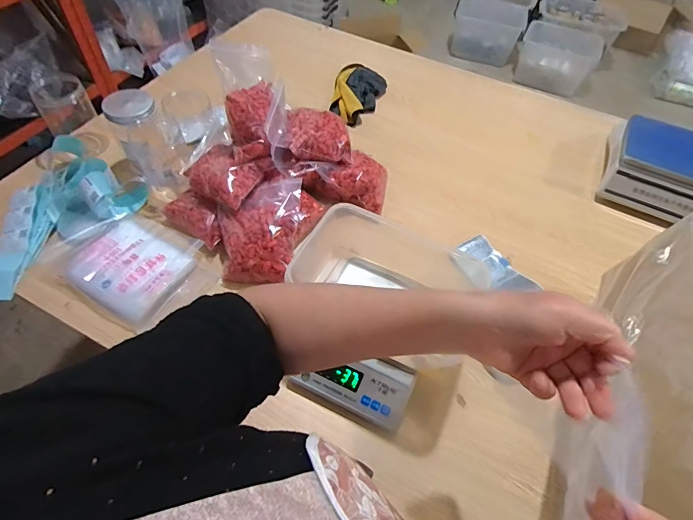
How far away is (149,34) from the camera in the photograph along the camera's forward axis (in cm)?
201.6

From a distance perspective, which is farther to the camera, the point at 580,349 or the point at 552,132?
the point at 552,132

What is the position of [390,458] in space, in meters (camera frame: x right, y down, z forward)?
(0.066, 0.300, 0.596)

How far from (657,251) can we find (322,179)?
0.58 meters

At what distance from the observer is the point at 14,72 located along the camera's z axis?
5.582ft

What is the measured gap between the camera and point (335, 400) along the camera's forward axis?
61.9 centimetres

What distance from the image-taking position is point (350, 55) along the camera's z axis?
1294 mm

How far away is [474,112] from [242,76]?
682 mm

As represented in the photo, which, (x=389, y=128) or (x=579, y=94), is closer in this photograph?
(x=389, y=128)

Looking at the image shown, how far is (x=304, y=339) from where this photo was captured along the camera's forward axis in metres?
0.33

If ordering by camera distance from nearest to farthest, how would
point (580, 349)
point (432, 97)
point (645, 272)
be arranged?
point (580, 349)
point (645, 272)
point (432, 97)

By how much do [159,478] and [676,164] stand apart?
1138 mm

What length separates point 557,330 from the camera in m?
0.27

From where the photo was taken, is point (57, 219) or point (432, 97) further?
point (432, 97)

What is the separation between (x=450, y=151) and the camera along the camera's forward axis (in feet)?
3.47

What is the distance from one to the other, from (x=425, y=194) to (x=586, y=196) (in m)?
0.37

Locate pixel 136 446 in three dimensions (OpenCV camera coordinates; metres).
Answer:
(-0.101, 0.090, 0.186)

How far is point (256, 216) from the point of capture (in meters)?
0.73

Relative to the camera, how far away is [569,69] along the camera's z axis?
2381mm

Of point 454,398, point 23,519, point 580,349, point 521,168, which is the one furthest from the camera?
point 521,168

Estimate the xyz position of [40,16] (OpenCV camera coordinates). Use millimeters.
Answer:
(-1203, -952, 1531)

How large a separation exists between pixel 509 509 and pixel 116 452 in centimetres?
57.6

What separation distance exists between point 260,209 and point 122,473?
59.8cm
